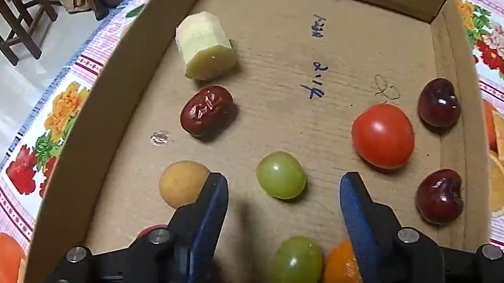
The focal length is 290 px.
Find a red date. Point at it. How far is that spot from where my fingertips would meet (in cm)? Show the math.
Where the fingertips would meet: pixel (282, 180), depth ≈ 13.1 cm
Red date: pixel (208, 109), depth ≈ 14.8 cm
Ahead = object depth - fingertip depth = 14.8 - 13.1 = 1.7 cm
Right of the fingertips ≈ -3.8 cm
Down from the fingertips ≈ -3.2 cm
Total distance = √(ahead² + right² + down²) = √(1.7² + (-3.8)² + (-3.2)²) = 5.3 cm
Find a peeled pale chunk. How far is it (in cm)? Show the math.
Location: (204, 47)
Opposite edges: (179, 54), (229, 39)
Apparent span = √((229 - 179)² + (54 - 39)²) = 52 px
True span ≈ 3.0 cm
Depth = focal length · true span / apparent span = 290 · 3.0 / 52 = 16.7 cm
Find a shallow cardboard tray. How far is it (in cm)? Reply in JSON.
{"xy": [460, 59], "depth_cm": 17.1}
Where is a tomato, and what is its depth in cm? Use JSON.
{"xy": [383, 136], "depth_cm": 13.6}
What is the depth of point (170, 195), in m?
0.12
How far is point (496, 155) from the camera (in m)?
0.17
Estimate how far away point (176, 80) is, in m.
0.18
